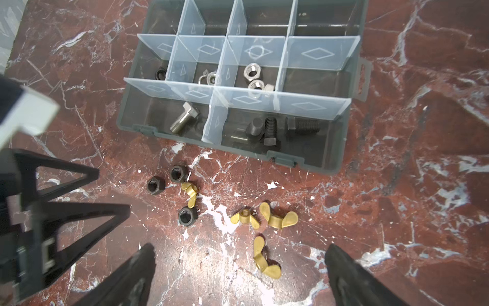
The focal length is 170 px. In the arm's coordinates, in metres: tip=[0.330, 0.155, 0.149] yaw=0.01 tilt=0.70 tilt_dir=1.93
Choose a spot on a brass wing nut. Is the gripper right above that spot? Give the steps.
Brass wing nut: pixel (277, 222)
Where the gripper would land: (265, 215)
Offset right in the picture: about 0.015 m
Offset up in the picture: about -0.006 m
Picture right, in the arm's axes = (cos(yaw), sin(yaw)) = (cos(0.01), sin(0.01)) = (1.000, 0.010)
Picture up, in the arm's axes = (-sin(yaw), cos(yaw)) = (-0.010, 1.000)
Move = offset right * picture right + offset up * picture up = 0.015 * (1.000, 0.010) + (-0.006) * (-0.010, 1.000) = (0.015, -0.006) m
Goal = tip + move = (0.330, 0.155) + (0.015, -0.006) = (0.345, 0.149) m
Length of the move = sqrt(0.015^2 + (-0.006)^2) = 0.016 m
Lined up (within 0.02 m)? 0.016 < 0.02, so yes
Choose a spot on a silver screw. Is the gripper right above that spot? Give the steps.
Silver screw: pixel (191, 112)
Where the gripper would land: (265, 215)
Offset right in the picture: about -0.102 m
Offset up in the picture: about 0.135 m
Picture right, in the arm's axes = (cos(yaw), sin(yaw)) = (cos(0.01), sin(0.01)) = (1.000, 0.010)
Picture up, in the arm's axes = (-sin(yaw), cos(yaw)) = (-0.010, 1.000)
Move = offset right * picture right + offset up * picture up = -0.102 * (1.000, 0.010) + 0.135 * (-0.010, 1.000) = (-0.103, 0.134) m
Goal = tip + move = (0.330, 0.155) + (-0.103, 0.134) = (0.227, 0.289) m
Length of the move = sqrt((-0.103)^2 + 0.134^2) = 0.169 m
Lined up (within 0.02 m)? 0.169 >= 0.02, so no
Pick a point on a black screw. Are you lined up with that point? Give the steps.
Black screw: pixel (298, 125)
Where the gripper would land: (265, 215)
Offset right in the picture: about 0.045 m
Offset up in the picture: about 0.102 m
Picture right, in the arm's axes = (cos(yaw), sin(yaw)) = (cos(0.01), sin(0.01)) = (1.000, 0.010)
Picture up, in the arm's axes = (-sin(yaw), cos(yaw)) = (-0.010, 1.000)
Move = offset right * picture right + offset up * picture up = 0.045 * (1.000, 0.010) + 0.102 * (-0.010, 1.000) = (0.044, 0.102) m
Goal = tip + move = (0.330, 0.155) + (0.044, 0.102) = (0.374, 0.257) m
Length of the move = sqrt(0.044^2 + 0.102^2) = 0.111 m
Lined up (within 0.02 m)? 0.111 >= 0.02, so no
